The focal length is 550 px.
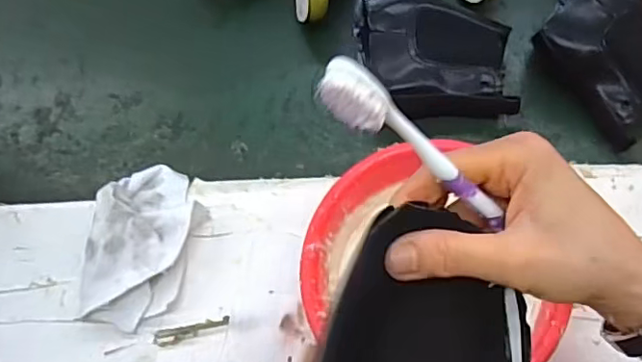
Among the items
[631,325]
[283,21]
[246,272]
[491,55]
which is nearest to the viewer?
[631,325]

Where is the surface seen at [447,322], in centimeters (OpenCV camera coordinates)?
(6.2, 6.8, 26.7)

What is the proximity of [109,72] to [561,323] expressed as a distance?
55.9cm

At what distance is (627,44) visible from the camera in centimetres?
49.5

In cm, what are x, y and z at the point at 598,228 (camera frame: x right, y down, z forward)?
(12.8, 2.2, 24.1)

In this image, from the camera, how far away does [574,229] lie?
0.241m

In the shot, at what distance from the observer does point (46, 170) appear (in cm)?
62.2

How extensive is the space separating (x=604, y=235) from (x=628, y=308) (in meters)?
0.038

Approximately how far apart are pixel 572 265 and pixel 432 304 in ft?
0.228

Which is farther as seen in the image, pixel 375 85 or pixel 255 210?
pixel 255 210

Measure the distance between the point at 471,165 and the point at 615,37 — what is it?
1.125ft

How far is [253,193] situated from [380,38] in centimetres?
20.3

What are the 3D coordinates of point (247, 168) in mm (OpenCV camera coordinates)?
(-71, -15, 581)

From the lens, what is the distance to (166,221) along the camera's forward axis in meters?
0.498

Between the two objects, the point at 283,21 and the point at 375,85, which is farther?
the point at 283,21

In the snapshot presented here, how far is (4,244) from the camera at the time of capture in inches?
21.40

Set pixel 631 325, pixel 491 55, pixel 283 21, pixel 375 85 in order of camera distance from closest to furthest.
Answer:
pixel 375 85 < pixel 631 325 < pixel 491 55 < pixel 283 21

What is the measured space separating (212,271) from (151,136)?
0.198 m

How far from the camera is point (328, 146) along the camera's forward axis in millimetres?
574

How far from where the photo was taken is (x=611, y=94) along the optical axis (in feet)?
1.636

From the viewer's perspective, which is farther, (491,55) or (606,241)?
(491,55)

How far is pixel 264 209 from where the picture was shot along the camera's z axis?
1.680 feet

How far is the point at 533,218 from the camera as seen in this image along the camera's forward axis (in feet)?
0.825
